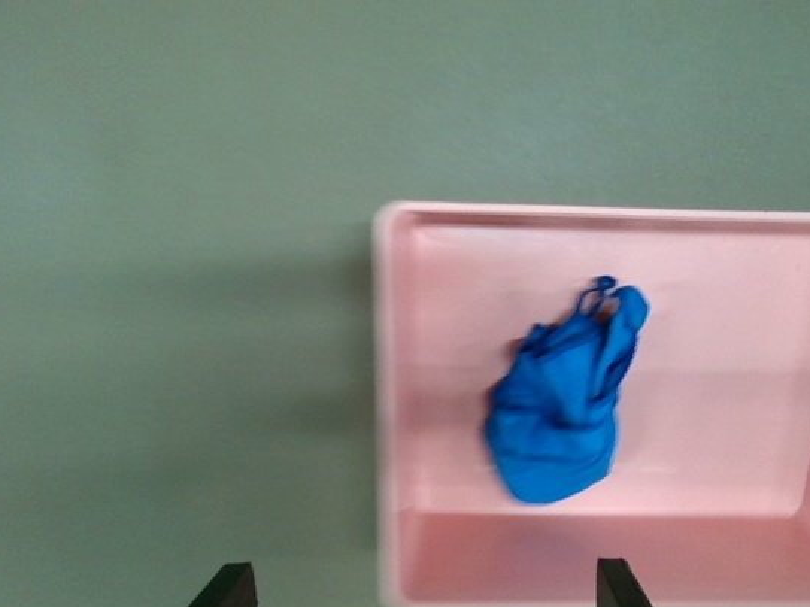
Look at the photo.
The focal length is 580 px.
> Would the pink bin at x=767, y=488 remain out ahead of the end effector after it moves 60 cm forward?
no
> For alignment with the blue wad, what lateral step should the arm take, in centimeters?
7.2 cm right
> What's the camera depth reading for the blue wad, in centimeters?
38.8 cm
> Quick one: is the pink bin leftward of the tool tip?
no
